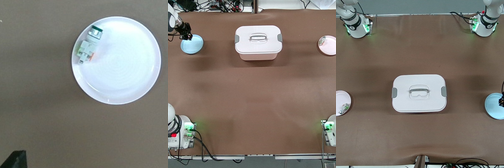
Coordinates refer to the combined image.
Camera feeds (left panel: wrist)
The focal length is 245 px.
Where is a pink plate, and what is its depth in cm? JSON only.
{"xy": [127, 70], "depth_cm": 52.7}
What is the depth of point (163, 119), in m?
0.551
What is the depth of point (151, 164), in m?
0.570
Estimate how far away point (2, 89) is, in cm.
53.1
